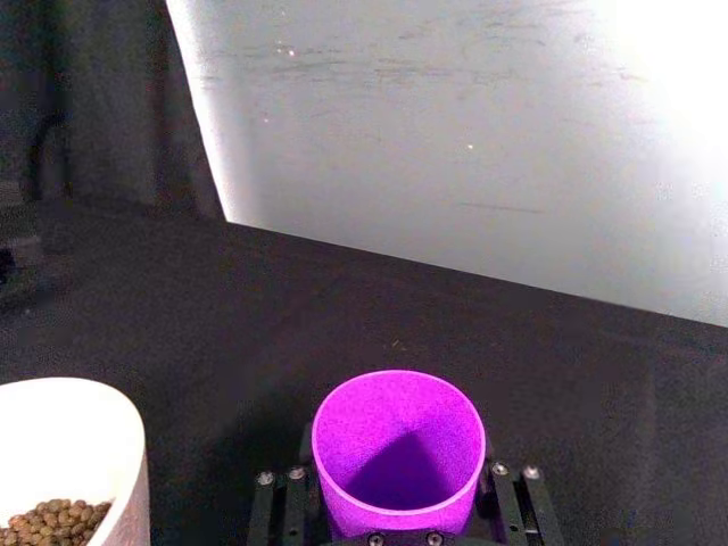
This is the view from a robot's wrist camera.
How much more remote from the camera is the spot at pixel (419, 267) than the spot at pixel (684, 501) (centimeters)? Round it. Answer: Roughly 21 centimeters
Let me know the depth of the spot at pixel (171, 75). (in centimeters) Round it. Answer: Roughly 80 centimeters
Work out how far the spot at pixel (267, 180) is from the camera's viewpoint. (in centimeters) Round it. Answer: Roughly 92 centimeters
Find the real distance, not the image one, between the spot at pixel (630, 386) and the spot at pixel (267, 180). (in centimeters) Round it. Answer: Roughly 78 centimeters
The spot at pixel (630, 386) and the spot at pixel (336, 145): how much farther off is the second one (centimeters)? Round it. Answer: Roughly 51 centimeters
